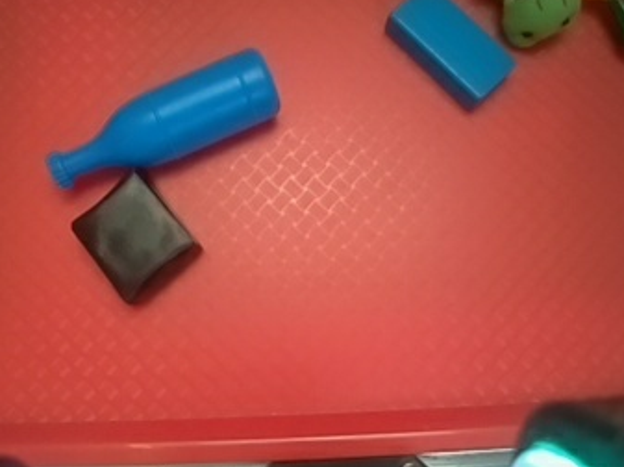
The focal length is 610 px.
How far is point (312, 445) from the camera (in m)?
0.273
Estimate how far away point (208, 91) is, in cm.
27.8
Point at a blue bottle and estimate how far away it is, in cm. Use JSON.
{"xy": [171, 119], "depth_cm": 27.7}
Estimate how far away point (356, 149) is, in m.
0.301
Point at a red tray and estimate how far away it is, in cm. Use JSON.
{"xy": [287, 429], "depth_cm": 28.1}
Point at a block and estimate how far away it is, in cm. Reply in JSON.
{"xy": [450, 45], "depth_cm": 29.4}
